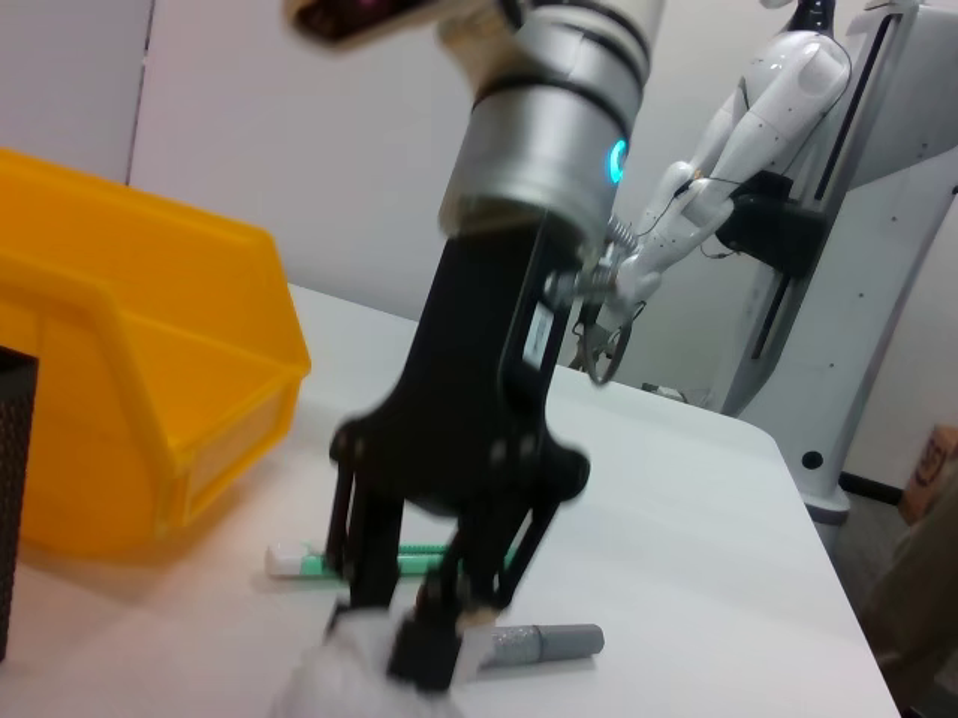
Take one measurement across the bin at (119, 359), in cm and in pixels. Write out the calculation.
True span ≈ 17.2 cm
Edge pixels: (155, 196), (155, 554)
Span in the image = 554 - 196 = 358 px
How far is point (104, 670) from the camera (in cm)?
31.2
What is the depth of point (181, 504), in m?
0.351
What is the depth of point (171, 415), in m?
0.462
